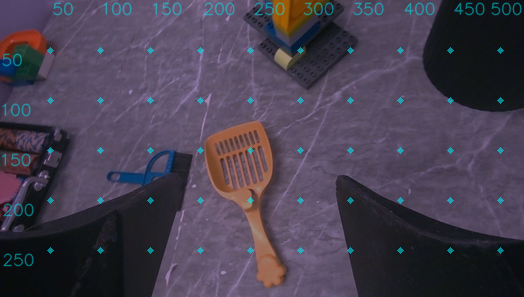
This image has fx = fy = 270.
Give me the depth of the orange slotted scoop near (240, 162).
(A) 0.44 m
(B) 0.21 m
A
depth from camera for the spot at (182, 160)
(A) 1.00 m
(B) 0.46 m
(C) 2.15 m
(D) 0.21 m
B
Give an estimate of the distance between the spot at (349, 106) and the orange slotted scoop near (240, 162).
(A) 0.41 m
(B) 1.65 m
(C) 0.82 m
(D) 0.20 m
D
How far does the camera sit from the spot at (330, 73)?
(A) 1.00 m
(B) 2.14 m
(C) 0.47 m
C
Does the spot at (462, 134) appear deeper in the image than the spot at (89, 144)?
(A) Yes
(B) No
B
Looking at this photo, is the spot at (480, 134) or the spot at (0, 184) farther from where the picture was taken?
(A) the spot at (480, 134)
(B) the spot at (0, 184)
B
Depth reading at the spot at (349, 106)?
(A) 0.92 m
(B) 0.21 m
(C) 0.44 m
C
